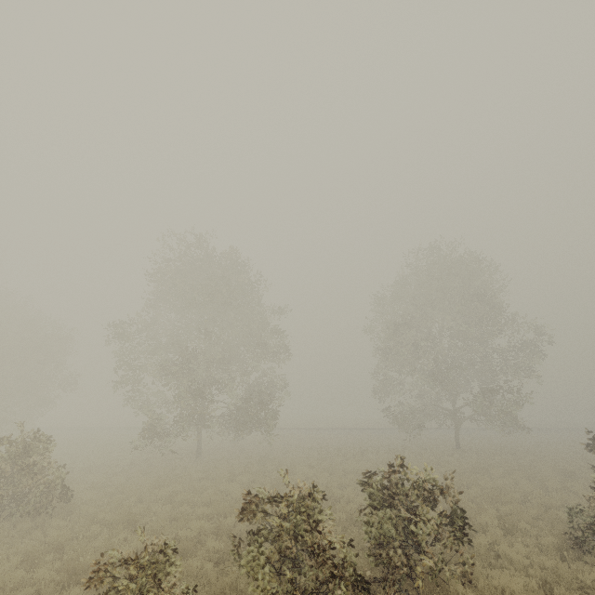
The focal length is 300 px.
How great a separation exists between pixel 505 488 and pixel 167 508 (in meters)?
16.1

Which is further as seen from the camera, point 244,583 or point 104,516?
point 104,516

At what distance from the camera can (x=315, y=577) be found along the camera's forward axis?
6.11 meters

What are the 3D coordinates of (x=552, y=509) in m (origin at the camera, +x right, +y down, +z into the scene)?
(10.68, 8.89, 12.45)

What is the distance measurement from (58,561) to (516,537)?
1432cm

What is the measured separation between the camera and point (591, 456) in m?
24.0

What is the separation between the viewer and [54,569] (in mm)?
8297

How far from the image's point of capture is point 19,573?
777cm

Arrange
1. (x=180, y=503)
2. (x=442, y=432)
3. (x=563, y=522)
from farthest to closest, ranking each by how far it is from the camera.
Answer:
(x=442, y=432) → (x=180, y=503) → (x=563, y=522)

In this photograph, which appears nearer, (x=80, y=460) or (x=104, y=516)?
(x=104, y=516)

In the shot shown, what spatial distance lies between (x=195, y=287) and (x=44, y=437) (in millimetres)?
13832

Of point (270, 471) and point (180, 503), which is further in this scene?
point (270, 471)

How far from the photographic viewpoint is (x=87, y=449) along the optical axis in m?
26.5

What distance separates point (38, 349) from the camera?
1235 inches

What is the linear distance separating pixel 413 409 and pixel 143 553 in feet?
88.6

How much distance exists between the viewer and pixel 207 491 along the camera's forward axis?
558 inches

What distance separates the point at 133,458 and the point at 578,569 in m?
24.6

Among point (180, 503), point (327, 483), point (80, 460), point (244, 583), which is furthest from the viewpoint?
point (80, 460)

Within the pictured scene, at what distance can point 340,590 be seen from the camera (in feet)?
18.8

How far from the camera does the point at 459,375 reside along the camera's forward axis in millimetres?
30469

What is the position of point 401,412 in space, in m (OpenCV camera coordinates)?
(9.84, 10.90, 28.23)
